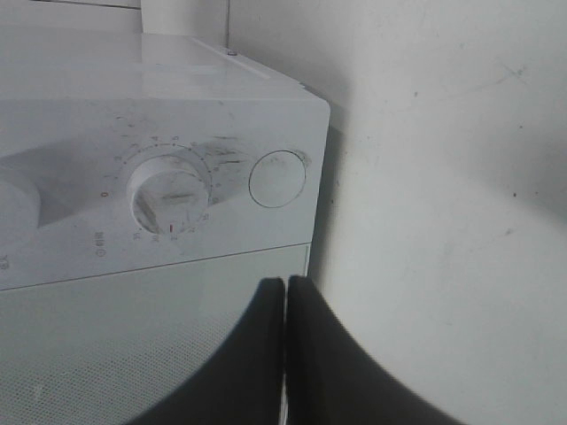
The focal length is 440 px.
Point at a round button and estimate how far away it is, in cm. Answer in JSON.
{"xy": [276, 180], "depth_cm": 25.4}
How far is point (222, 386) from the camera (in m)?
0.069
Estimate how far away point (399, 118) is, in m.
0.221
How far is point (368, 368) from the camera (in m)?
0.075
